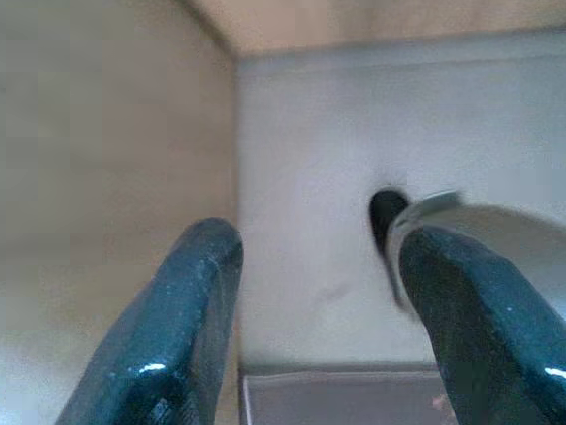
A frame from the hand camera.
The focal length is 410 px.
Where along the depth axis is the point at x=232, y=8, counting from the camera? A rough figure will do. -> Its depth is about 19 in.
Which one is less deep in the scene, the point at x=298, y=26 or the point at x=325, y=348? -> The point at x=298, y=26, by the look of it.
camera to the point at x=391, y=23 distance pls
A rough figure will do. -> Roughly 20 in.
